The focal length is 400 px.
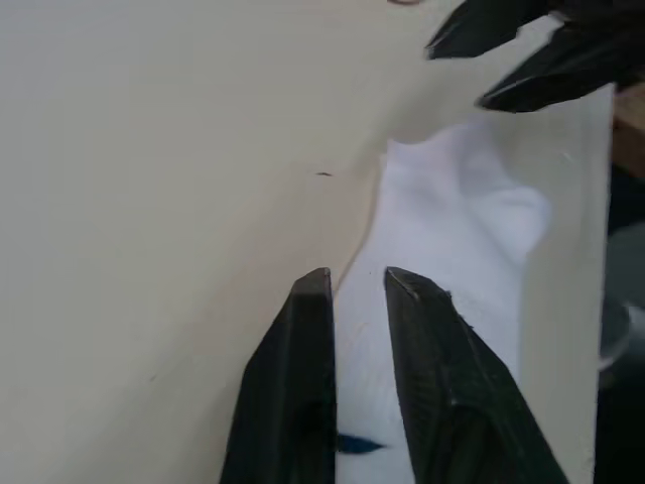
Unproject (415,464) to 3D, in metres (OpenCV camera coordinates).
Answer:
(0.016, 0.040, 0.070)

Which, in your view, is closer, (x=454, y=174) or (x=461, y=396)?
(x=461, y=396)

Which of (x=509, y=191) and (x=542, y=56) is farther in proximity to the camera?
(x=509, y=191)

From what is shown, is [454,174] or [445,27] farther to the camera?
[454,174]

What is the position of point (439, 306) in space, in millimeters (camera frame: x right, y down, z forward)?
(22, 12, 75)

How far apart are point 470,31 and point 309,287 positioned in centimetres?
13.6

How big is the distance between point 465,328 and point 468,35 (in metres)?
0.14

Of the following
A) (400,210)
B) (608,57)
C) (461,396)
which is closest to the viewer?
(461,396)

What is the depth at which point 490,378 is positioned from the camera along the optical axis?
63 millimetres

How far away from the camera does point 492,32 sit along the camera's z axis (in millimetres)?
160

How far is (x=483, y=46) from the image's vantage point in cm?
16.1

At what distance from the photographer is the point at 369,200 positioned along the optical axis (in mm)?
211

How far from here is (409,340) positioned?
2.98 inches

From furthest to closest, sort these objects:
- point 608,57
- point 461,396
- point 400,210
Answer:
point 400,210 > point 608,57 > point 461,396

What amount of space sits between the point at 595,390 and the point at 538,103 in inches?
5.28

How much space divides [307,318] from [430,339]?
0.072ft

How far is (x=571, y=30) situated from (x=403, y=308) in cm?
14.0

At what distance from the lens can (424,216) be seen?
211 mm

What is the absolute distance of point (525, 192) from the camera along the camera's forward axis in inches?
9.48

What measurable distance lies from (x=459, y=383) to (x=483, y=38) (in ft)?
0.49

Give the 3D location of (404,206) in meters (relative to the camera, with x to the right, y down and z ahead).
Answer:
(0.043, -0.018, 0.212)

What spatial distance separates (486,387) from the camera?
61mm

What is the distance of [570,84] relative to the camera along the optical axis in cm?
14.8
